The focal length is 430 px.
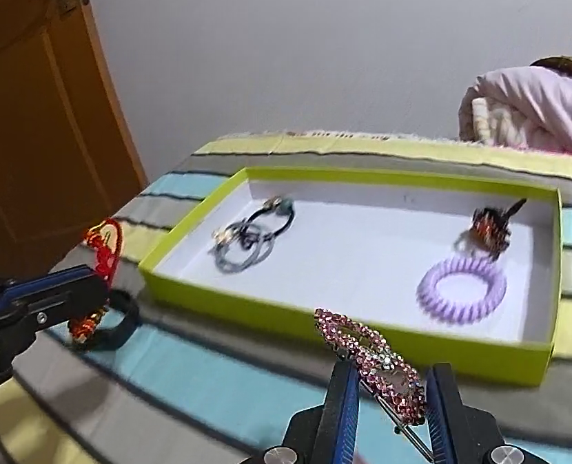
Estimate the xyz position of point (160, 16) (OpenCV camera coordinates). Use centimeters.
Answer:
(-43.0, -67.4, 118.2)

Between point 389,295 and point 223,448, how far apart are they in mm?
138

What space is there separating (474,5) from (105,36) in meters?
1.174

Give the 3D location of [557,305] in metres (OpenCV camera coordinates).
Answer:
(0.133, 0.035, 0.177)

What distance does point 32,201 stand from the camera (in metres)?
1.214

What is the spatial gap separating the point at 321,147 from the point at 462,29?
987 mm

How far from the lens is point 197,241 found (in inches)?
14.11

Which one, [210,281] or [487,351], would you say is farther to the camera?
[210,281]

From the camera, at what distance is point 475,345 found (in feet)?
0.583

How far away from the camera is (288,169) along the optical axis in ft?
1.240

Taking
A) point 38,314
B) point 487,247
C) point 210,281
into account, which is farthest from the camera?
point 210,281

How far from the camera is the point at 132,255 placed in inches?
15.42

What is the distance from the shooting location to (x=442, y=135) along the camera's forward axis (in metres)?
1.344

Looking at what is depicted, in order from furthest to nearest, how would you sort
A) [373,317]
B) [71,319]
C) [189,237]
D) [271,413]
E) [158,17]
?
[158,17], [189,237], [373,317], [271,413], [71,319]

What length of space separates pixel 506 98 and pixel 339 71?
752 millimetres

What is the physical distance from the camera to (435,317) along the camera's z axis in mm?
233

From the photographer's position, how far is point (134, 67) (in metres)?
1.279

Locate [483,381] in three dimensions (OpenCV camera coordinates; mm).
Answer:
(99, 77, 190)

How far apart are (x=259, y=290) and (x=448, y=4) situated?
3.935ft

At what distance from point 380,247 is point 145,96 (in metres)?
1.268

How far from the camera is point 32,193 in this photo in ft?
3.926

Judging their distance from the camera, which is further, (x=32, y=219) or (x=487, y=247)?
(x=32, y=219)

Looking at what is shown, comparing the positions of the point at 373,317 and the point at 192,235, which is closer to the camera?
the point at 373,317
